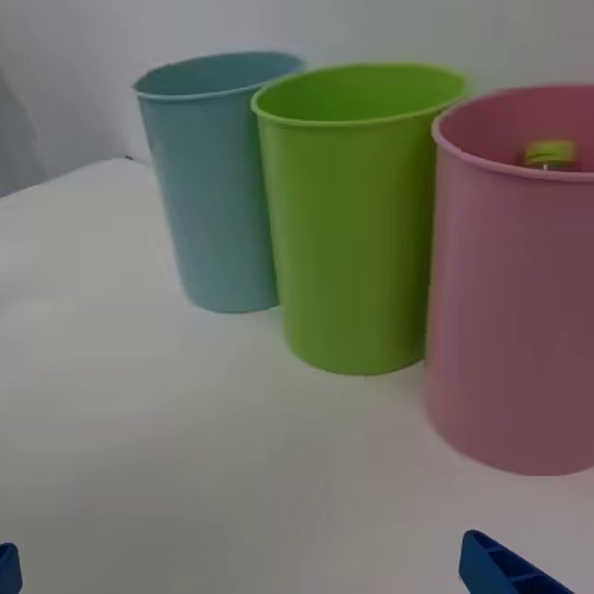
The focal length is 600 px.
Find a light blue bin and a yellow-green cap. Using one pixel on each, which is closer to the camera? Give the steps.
Light blue bin: at (216, 180), depth ~ 54.5 cm
Yellow-green cap: at (549, 153), depth ~ 40.5 cm
Depths: 40.5 < 54.5
Answer: yellow-green cap
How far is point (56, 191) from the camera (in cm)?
100.8
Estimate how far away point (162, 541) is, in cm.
42.4
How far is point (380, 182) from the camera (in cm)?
41.9
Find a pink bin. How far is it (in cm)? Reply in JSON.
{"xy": [523, 277], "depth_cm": 33.9}
